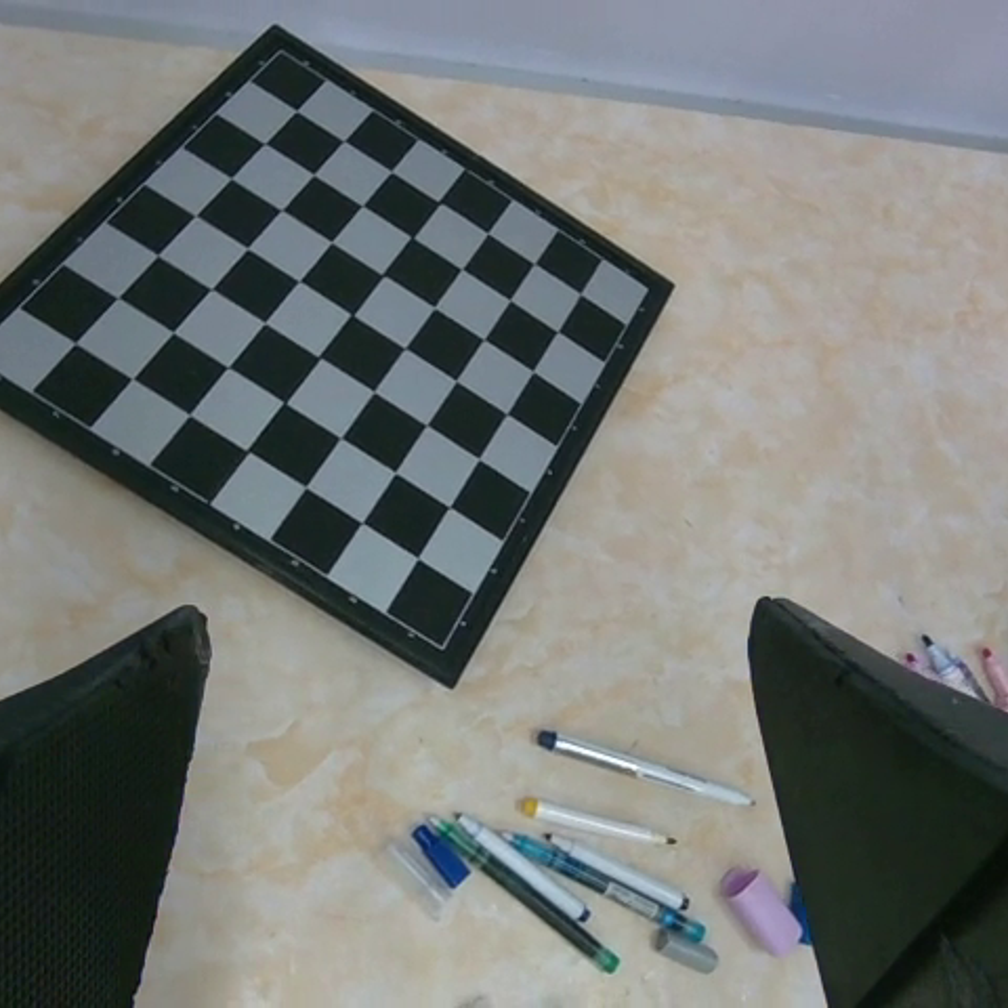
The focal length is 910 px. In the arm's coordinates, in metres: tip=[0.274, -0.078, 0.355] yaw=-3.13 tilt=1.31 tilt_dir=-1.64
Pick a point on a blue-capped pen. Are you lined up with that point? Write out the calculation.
Blue-capped pen: at (534, 849)
Going straight down, the gripper lands at: (298, 817)
Error right in the image: about 0.121 m
Error up in the image: about -0.012 m
Image right, in the arm's axes = (cos(yaw), sin(yaw)) = (cos(-3.13), sin(-3.13)) = (-1.000, -0.012)
Image up, in the arm's axes = (-sin(yaw), cos(yaw)) = (0.012, -1.000)
Move = error right * image right + error up * image up = 0.121 * (-1.000, -0.012) + (-0.012) * (0.012, -1.000) = (-0.121, 0.011) m
Goal = tip + move = (0.274, -0.078) + (-0.121, 0.011) = (0.153, -0.067) m
Distance to move = sqrt((-0.121)^2 + 0.011^2) = 0.121 m
Lined up (within 0.02 m)? 0.121 >= 0.02, so no
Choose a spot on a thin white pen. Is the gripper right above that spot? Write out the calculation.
Thin white pen: at (559, 897)
Going straight down, the gripper lands at: (298, 817)
Error right in the image: about 0.134 m
Error up in the image: about -0.036 m
Image right, in the arm's axes = (cos(yaw), sin(yaw)) = (cos(-3.13), sin(-3.13)) = (-1.000, -0.012)
Image up, in the arm's axes = (-sin(yaw), cos(yaw)) = (0.012, -1.000)
Move = error right * image right + error up * image up = 0.134 * (-1.000, -0.012) + (-0.036) * (0.012, -1.000) = (-0.134, 0.034) m
Goal = tip + move = (0.274, -0.078) + (-0.134, 0.034) = (0.140, -0.044) m
Distance to move = sqrt((-0.134)^2 + 0.034^2) = 0.138 m
Lined up (within 0.02 m)? 0.138 >= 0.02, so no
